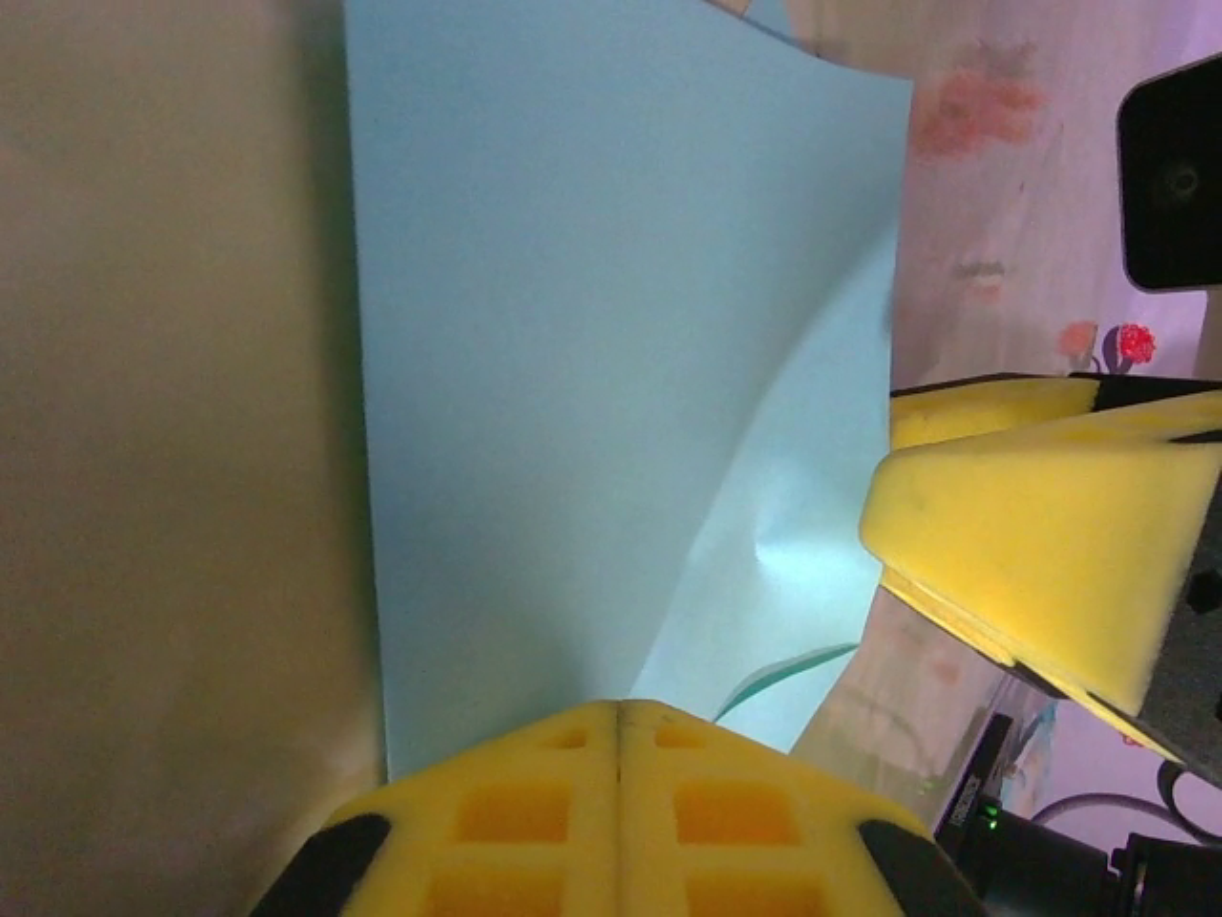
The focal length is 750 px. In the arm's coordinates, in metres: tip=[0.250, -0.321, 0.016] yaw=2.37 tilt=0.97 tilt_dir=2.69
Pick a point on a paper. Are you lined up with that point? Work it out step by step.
Paper: pixel (621, 199)
Spot straight below the gripper: (612, 689)
Offset right in the picture ~ 0.000 m
Offset up in the picture ~ 0.060 m
Picture right, in the arm's axes = (cos(yaw), sin(yaw)) = (cos(2.37), sin(2.37)) = (-0.717, 0.697)
Picture up, in the arm's axes = (-sin(yaw), cos(yaw)) = (-0.697, -0.717)
Move = offset right * picture right + offset up * picture up = 0.000 * (-0.717, 0.697) + 0.060 * (-0.697, -0.717) = (-0.042, -0.043) m
Goal = tip + move = (0.250, -0.321) + (-0.042, -0.043) = (0.208, -0.364) m
Length of the move = sqrt((-0.042)**2 + (-0.043)**2) = 0.060 m
Lined up (within 0.02 m)? 0.060 >= 0.02, so no
